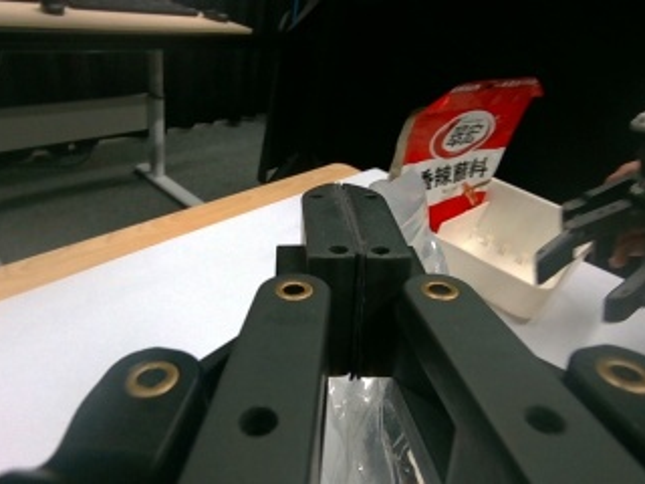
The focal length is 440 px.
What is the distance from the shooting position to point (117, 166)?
6.744ft

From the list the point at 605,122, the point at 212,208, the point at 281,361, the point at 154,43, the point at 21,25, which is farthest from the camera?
the point at 154,43

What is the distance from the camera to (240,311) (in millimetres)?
420

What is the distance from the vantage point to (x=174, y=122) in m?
2.45

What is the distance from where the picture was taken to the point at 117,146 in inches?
88.24

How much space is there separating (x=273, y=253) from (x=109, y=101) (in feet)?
4.99

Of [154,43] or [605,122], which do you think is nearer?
[605,122]

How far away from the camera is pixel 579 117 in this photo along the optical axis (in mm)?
1097

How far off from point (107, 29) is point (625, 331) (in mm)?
1250

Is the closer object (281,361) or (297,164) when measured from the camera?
(281,361)

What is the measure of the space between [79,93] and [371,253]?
7.081ft

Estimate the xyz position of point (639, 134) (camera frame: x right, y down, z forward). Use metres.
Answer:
(0.221, -0.075, 0.309)

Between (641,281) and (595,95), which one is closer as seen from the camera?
(641,281)

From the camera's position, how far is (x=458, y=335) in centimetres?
6.6

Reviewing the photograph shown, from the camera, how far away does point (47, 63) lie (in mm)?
1714

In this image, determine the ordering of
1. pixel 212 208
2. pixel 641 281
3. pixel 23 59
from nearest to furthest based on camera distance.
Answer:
pixel 641 281 → pixel 212 208 → pixel 23 59

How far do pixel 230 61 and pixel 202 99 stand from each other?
0.27 metres

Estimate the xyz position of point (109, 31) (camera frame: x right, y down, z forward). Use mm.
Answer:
(-544, -538, 1088)

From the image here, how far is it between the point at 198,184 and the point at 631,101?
1635mm

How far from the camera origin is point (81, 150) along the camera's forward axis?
2.06m

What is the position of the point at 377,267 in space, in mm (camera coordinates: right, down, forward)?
(11, 5, 87)

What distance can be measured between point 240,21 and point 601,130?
79.70 inches

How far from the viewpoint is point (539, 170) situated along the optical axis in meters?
1.20
